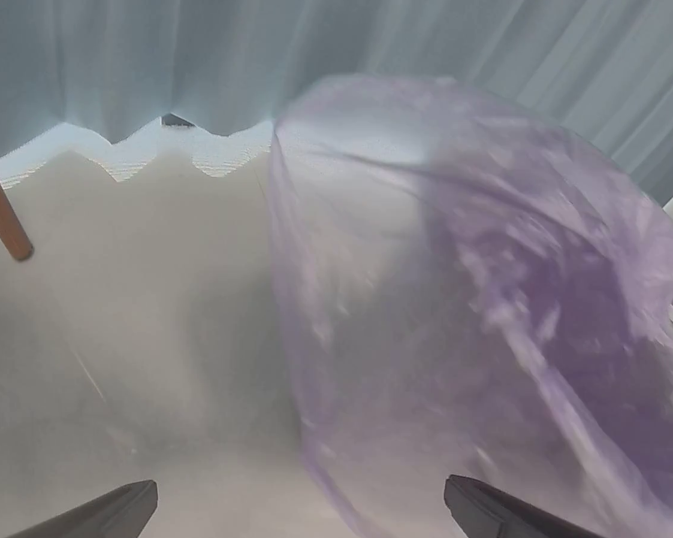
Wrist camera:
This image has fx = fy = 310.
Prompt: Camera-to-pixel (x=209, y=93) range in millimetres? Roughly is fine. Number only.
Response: 443

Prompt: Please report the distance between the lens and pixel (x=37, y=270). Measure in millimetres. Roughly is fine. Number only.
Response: 264

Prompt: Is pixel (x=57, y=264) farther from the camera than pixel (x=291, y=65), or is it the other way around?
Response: pixel (x=291, y=65)

